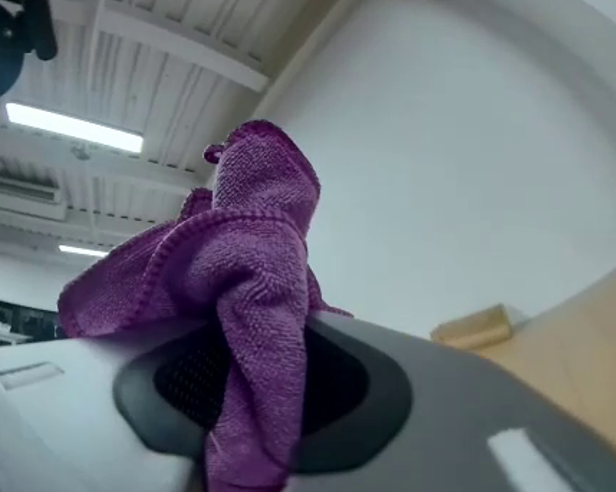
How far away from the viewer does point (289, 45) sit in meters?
1.146

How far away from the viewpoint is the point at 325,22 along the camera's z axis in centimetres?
93.3

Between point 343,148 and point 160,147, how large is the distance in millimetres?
1994

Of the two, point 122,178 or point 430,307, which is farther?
point 122,178

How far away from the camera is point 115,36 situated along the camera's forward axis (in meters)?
0.722

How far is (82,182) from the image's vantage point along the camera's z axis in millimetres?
1832

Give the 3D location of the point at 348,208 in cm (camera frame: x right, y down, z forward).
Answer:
(19.0, -17.0, 101.6)

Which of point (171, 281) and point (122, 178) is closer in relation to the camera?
point (171, 281)

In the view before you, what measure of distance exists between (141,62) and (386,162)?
74.43 inches

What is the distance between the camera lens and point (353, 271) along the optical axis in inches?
38.79

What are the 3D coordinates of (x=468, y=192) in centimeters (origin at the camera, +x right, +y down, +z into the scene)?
(55.3, -15.6, 66.7)

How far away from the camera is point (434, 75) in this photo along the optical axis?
0.688 m

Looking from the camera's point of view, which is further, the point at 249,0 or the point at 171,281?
the point at 249,0

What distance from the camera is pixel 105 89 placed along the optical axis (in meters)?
1.039

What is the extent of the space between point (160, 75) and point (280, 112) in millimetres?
1071

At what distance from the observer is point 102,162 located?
1.591 m

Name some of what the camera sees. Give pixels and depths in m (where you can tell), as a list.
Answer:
- cloth [244,271]: 0.075 m
- tan block [470,329]

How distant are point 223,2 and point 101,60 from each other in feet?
3.503
